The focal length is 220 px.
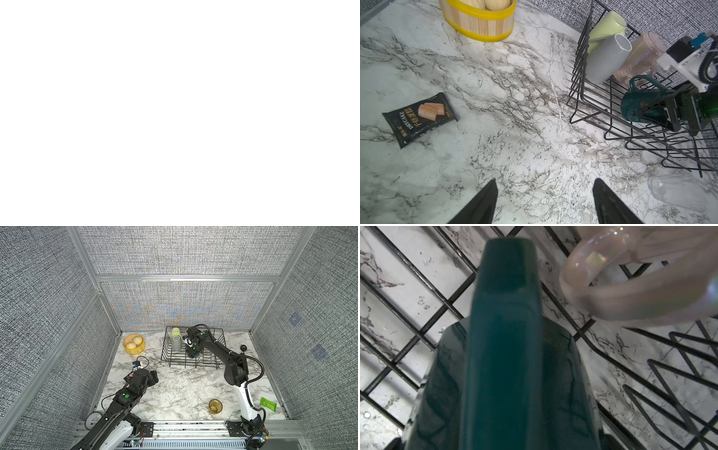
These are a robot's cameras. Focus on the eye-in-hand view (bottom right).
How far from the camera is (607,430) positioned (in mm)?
221

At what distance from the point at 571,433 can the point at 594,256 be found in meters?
0.081

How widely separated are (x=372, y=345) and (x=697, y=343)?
277 mm

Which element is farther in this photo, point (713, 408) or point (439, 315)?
point (713, 408)

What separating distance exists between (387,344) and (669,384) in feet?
0.810

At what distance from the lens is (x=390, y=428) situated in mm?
156

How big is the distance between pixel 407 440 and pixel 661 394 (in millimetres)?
222

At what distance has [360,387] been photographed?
143 millimetres

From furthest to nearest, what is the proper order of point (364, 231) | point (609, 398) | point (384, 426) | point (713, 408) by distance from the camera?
point (713, 408)
point (609, 398)
point (384, 426)
point (364, 231)

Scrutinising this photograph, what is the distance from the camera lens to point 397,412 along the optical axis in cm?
15.5

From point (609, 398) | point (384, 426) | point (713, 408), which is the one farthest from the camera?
point (713, 408)

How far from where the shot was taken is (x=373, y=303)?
5.34 inches

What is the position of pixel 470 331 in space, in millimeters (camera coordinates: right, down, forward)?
(-19, -2, 58)

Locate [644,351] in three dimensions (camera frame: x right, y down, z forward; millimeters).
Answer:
(90, 11, 216)

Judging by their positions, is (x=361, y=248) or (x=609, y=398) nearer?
(x=361, y=248)

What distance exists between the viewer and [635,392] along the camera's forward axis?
0.221 m

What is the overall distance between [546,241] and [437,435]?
0.481ft

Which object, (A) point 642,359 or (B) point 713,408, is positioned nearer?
(A) point 642,359

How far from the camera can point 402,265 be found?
0.452ft

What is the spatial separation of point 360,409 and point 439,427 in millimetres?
130

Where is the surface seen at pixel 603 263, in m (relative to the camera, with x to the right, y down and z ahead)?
(0.032, -0.036, 0.118)

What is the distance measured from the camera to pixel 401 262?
0.450 feet

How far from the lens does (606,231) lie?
0.116m
